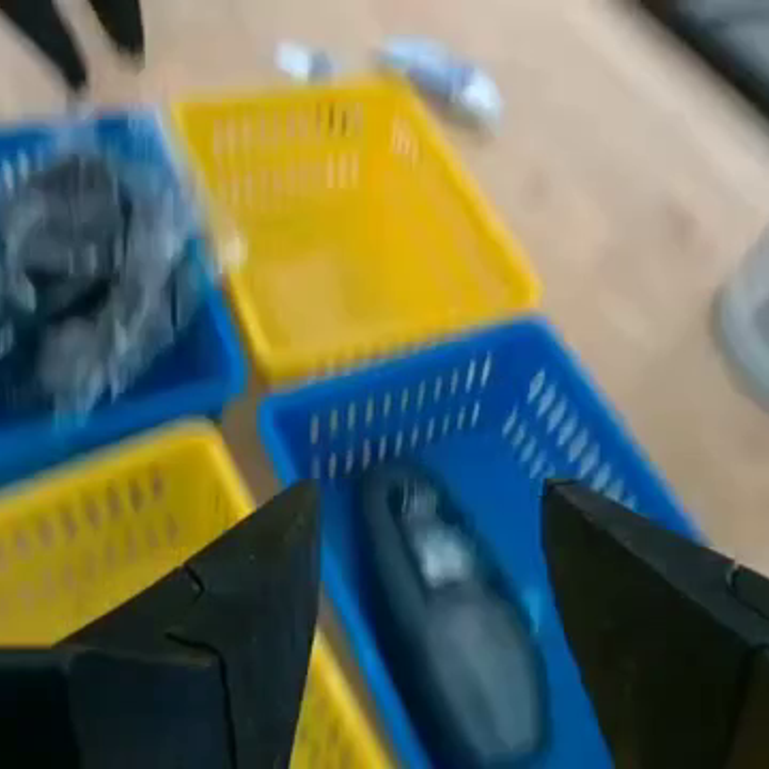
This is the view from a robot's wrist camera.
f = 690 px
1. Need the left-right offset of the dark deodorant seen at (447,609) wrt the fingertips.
1.5cm right, approximately.
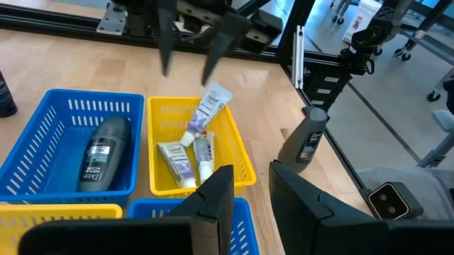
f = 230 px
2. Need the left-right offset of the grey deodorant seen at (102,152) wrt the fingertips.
15.3cm left, approximately.
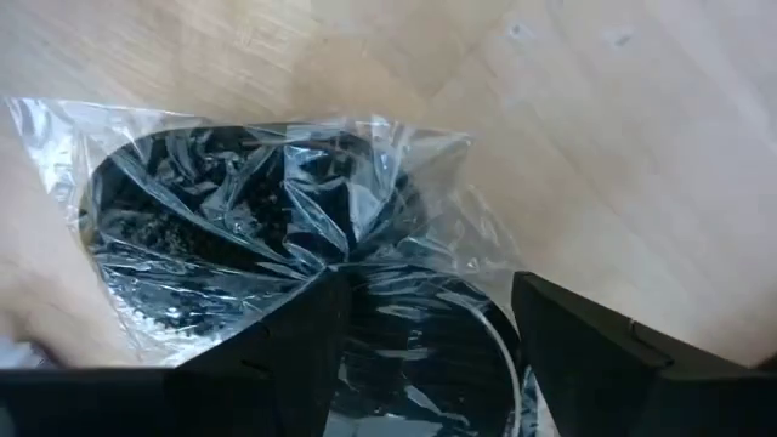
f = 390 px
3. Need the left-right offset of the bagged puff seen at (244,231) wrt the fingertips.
5.0cm left, approximately.
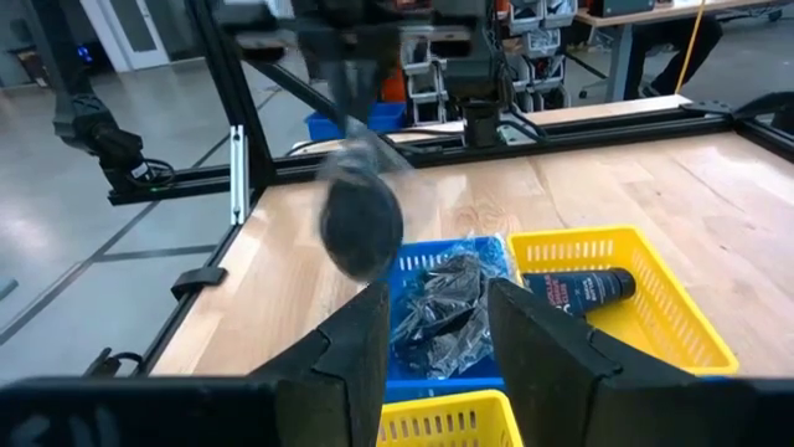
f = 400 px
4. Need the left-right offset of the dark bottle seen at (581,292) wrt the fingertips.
13.7cm right, approximately.
